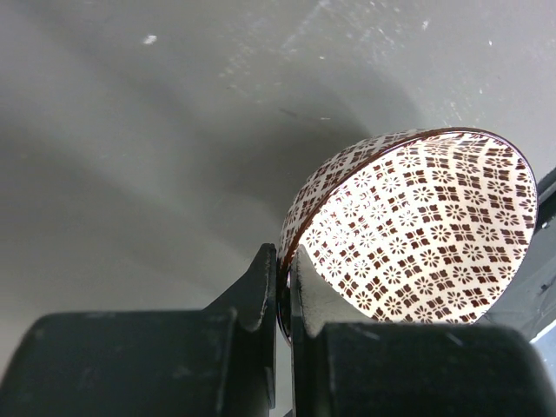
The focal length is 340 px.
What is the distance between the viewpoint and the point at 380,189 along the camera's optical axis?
0.161m

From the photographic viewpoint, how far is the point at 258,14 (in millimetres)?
134

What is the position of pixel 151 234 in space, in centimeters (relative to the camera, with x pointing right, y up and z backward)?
(-6.5, -1.3, -16.7)

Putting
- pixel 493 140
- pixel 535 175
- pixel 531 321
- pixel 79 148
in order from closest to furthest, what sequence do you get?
pixel 493 140, pixel 79 148, pixel 535 175, pixel 531 321

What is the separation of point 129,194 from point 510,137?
0.713 feet

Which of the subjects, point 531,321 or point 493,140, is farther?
point 531,321

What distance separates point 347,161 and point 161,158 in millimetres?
83

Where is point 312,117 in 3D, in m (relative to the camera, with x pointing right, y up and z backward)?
(0.014, 0.043, -0.161)

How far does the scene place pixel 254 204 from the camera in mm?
175

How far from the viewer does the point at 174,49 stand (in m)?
0.132

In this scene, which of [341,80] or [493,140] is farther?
[341,80]

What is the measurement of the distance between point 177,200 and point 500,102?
183 mm

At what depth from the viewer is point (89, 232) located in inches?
6.19

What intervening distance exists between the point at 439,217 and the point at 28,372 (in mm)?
169

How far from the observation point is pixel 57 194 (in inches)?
5.71

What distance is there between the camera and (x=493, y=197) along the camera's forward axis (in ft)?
0.476

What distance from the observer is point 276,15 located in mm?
136
